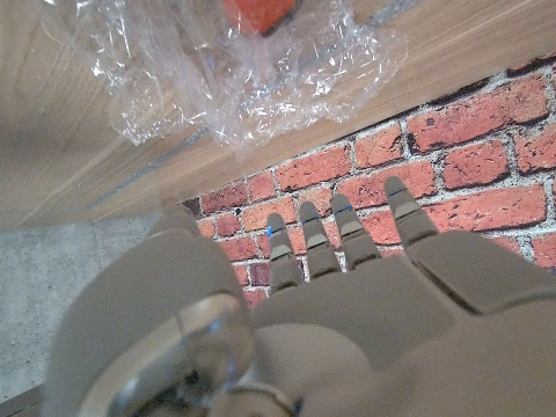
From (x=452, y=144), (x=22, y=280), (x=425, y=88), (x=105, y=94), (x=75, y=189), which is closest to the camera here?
(x=105, y=94)

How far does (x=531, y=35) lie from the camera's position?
0.903 ft

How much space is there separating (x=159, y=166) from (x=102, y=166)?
7.8cm

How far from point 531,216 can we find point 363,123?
280 millimetres

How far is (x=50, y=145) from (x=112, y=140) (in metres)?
0.06

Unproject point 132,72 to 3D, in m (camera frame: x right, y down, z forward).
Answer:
(-0.113, -0.098, 0.213)

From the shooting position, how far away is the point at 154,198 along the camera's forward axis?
0.69 meters

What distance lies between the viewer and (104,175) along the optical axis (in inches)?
17.37

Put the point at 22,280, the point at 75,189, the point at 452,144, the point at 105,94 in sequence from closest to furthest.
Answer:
1. the point at 105,94
2. the point at 452,144
3. the point at 75,189
4. the point at 22,280

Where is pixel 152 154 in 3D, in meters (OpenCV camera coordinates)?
(-0.184, -0.073, 0.396)

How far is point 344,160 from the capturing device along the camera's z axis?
20.00 inches

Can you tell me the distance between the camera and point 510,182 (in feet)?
1.18

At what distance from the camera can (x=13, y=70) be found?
0.626 ft

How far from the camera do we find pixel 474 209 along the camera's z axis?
0.39m

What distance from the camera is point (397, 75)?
30.5 cm

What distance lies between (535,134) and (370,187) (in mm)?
240

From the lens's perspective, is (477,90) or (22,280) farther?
(22,280)

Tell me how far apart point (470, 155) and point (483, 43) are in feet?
0.54

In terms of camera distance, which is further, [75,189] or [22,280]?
[22,280]

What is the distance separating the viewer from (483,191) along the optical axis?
379 millimetres

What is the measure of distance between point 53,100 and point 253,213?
467 mm

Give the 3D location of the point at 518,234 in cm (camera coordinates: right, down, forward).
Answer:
(35.8, 3.6, 35.9)

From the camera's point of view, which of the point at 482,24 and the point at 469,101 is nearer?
the point at 482,24
